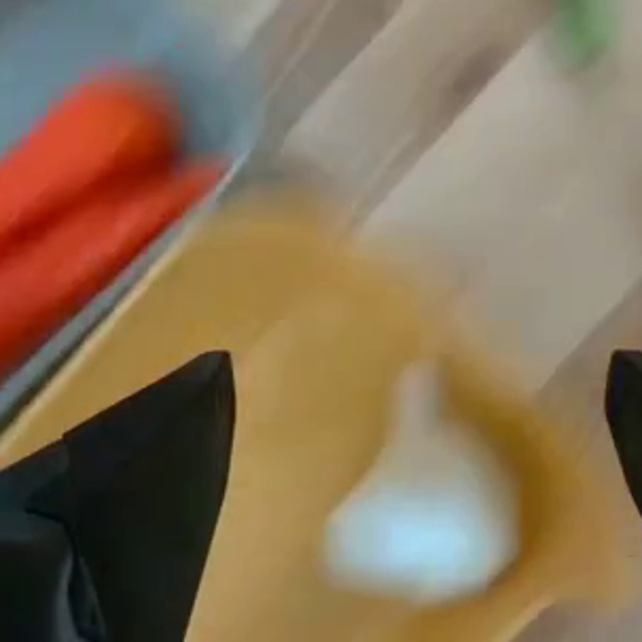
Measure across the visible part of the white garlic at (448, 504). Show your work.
Physical span ~ 5.8 cm
Edges: (371, 467), (516, 538)
Span in pixels = sqrt((516 - 371)**2 + (538 - 467)**2) = 161 px
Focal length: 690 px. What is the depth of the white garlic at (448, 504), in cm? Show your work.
Distance from the camera = focal length * physical span / span in pixels = 690 * 5.8 / 161 = 24.9 cm
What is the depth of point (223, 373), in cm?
9.9
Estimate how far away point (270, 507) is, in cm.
25.2
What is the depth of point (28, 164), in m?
0.23
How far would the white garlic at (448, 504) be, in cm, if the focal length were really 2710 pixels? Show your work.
Distance from the camera = focal length * physical span / span in pixels = 2710 * 5.8 / 161 = 97.6 cm
